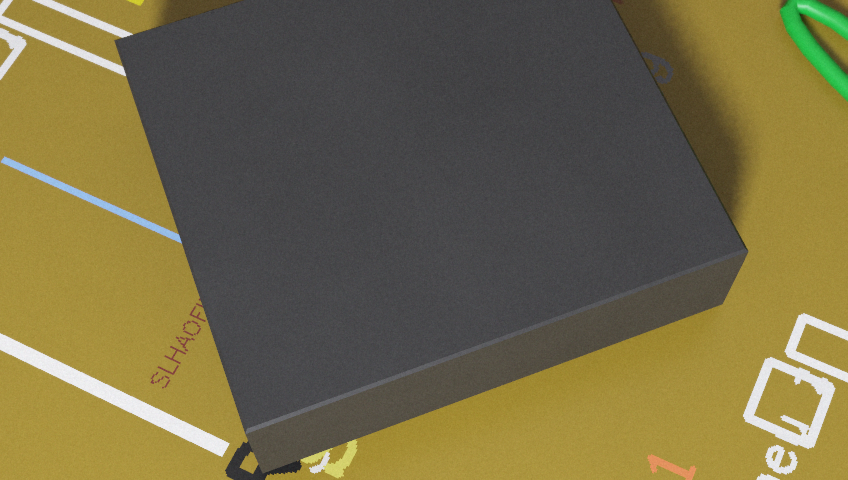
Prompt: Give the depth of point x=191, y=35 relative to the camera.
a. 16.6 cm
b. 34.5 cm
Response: b

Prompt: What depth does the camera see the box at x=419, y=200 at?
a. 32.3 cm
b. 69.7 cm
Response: a

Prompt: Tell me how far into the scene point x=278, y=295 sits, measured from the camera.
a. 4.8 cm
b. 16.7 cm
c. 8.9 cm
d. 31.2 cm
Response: d

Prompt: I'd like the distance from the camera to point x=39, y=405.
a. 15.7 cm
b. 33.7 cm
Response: b

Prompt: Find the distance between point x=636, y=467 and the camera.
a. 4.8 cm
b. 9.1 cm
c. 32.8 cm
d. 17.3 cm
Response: c

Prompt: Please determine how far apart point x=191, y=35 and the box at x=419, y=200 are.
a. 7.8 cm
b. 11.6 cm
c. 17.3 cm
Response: a

